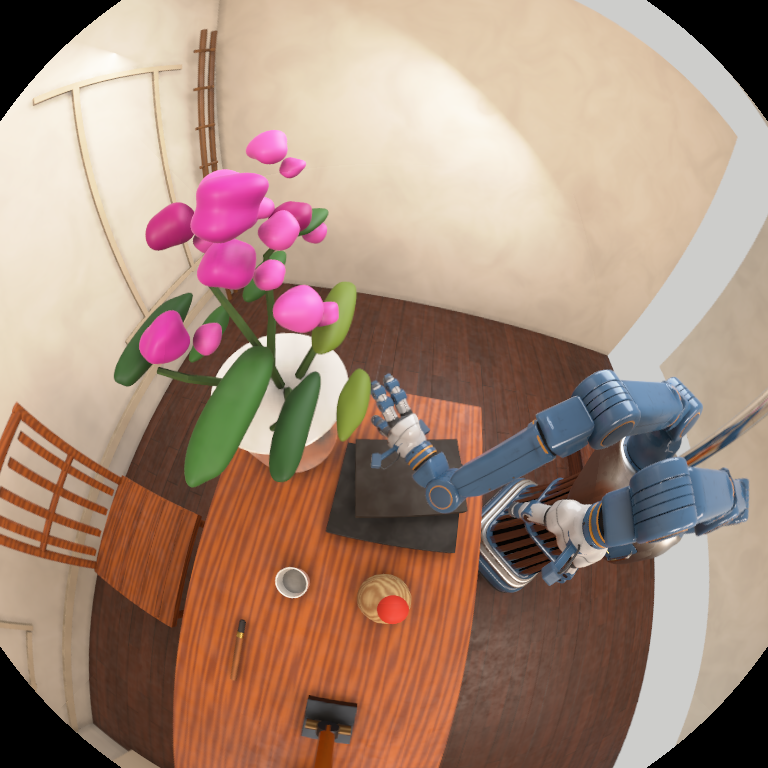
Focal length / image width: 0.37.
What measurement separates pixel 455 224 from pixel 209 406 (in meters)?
1.920

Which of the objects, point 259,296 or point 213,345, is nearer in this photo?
point 213,345

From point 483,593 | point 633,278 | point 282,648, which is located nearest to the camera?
point 282,648

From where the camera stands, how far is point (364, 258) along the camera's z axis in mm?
2017

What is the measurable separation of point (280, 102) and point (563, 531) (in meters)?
2.284

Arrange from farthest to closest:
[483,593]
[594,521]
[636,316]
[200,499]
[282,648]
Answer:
1. [636,316]
2. [200,499]
3. [483,593]
4. [282,648]
5. [594,521]

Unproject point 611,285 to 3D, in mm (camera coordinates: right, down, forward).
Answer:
(1900, -823, 1697)

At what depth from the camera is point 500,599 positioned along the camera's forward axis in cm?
106.2

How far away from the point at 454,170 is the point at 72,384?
2.446 meters

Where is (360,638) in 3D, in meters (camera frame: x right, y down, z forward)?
(-0.052, 0.559, 0.435)

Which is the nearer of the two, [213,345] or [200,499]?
[213,345]

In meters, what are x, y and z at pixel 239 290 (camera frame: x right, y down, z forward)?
(-1.301, -0.842, 2.198)

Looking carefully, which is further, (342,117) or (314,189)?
(314,189)

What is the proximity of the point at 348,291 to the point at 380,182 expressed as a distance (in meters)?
1.539

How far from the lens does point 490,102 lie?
0.939 meters

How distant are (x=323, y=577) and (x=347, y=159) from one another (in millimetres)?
2074

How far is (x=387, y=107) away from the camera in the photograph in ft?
3.532

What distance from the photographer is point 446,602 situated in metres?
0.499

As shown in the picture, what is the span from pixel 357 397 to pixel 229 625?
0.617m

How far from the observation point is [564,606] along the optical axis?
1.005 m

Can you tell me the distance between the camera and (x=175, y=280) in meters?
1.409

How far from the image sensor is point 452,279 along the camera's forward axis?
2.049 metres

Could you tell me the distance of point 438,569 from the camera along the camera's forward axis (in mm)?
547
